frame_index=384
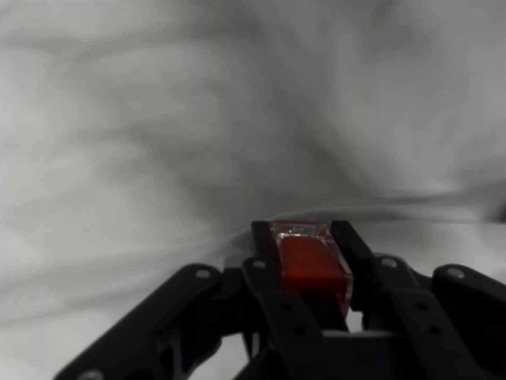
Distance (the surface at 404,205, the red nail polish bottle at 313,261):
6.3 cm
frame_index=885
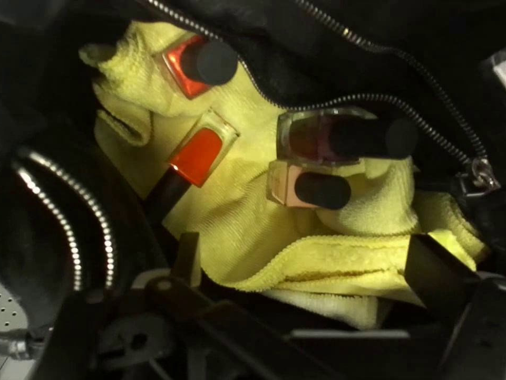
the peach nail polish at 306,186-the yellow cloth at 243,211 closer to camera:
the peach nail polish
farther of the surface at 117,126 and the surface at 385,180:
the surface at 117,126
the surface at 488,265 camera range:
20.1 cm
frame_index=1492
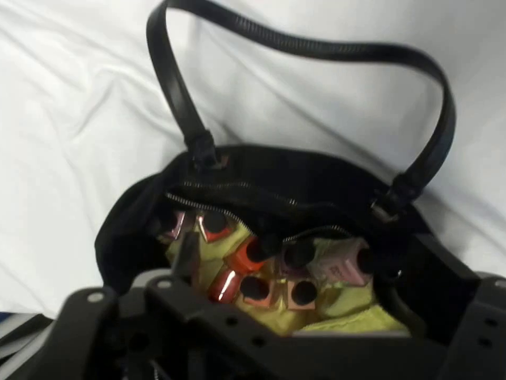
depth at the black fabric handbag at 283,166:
27.3 cm
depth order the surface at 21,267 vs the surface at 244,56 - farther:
the surface at 21,267
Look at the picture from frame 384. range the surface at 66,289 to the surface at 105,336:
11.7 cm
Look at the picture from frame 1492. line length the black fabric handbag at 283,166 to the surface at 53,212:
30.8 cm
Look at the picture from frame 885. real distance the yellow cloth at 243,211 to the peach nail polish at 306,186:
5.7 cm
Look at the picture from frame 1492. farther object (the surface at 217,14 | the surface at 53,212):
the surface at 53,212
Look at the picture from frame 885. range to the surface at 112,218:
13.0 cm
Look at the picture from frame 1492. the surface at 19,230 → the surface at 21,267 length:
5.5 cm
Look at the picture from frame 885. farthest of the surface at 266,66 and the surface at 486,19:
the surface at 266,66
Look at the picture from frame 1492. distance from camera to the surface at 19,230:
46.4 cm
